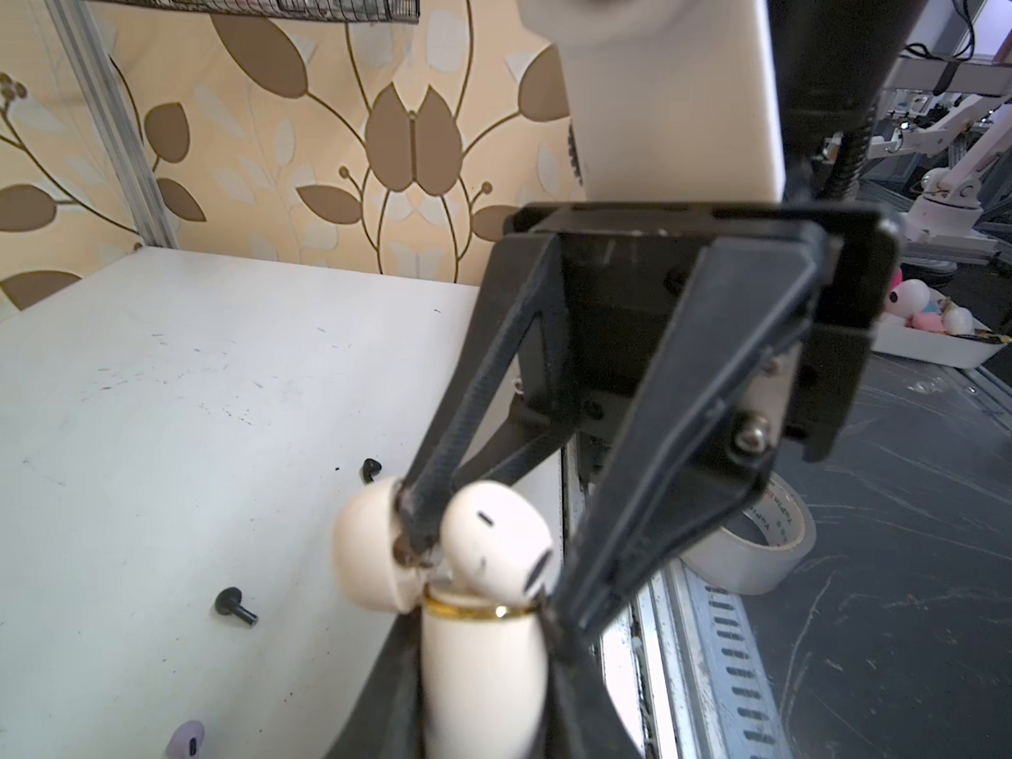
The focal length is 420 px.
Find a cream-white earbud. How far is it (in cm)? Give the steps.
Location: (497, 541)
Edge pixels: (443, 518), (549, 566)
Size in the image = sqrt((549 - 443)**2 + (566 - 518)**2) = 116 px
True size ~ 1.9 cm
Distance from the camera = focal length * true size / size in the image = 420 * 1.9 / 116 = 6.9 cm
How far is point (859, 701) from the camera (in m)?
0.272
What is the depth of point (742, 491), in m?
0.103
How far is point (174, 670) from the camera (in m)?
0.264
